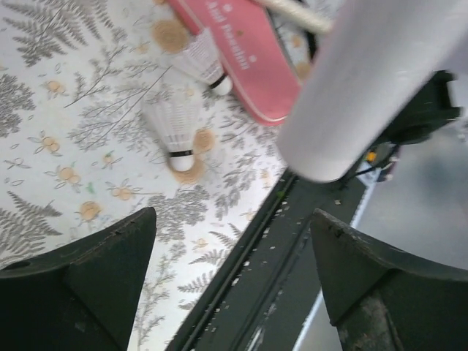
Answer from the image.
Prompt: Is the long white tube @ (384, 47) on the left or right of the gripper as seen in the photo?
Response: right

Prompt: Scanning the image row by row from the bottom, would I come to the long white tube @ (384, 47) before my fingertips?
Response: no

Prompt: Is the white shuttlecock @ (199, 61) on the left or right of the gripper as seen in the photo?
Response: left

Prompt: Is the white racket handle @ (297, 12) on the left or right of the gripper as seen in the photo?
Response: right

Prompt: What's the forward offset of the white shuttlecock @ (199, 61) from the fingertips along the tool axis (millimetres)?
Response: 237mm

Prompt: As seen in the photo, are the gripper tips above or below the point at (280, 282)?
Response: above

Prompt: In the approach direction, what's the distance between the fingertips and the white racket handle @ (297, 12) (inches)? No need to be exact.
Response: 15in

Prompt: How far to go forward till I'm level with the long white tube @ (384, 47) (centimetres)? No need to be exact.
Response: 6cm

